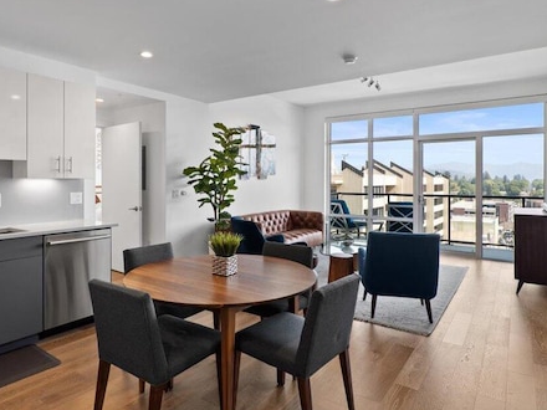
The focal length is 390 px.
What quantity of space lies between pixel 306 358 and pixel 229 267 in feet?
2.59

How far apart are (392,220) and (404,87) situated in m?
2.42

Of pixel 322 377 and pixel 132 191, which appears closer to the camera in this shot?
pixel 322 377

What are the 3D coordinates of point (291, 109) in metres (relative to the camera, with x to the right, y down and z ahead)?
(0.35, -1.92, 7.70)

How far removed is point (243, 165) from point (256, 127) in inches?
31.3

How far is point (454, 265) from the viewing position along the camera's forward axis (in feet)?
19.6

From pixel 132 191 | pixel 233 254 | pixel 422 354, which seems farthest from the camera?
pixel 132 191

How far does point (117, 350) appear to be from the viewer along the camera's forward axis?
6.04 feet

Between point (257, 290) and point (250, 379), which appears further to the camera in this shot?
point (250, 379)

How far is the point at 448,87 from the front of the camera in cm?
650

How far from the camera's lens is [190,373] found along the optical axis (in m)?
2.65

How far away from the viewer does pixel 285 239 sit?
570cm

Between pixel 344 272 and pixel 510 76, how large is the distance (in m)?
4.15

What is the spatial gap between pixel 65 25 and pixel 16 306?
2123 millimetres

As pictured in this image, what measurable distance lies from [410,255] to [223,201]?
8.22 feet

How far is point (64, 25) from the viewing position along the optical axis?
2.68 m

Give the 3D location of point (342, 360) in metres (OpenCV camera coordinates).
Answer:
(0.38, 0.86, 2.19)

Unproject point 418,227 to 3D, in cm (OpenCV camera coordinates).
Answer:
(257, 40, 705)

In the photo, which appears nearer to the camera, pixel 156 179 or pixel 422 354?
pixel 422 354

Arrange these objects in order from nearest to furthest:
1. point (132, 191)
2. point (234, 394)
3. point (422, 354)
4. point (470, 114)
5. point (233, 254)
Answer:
point (234, 394) → point (233, 254) → point (422, 354) → point (132, 191) → point (470, 114)

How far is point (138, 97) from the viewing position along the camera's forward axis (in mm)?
4670

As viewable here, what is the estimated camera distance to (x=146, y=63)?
3.61 m

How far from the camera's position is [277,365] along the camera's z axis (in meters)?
1.94
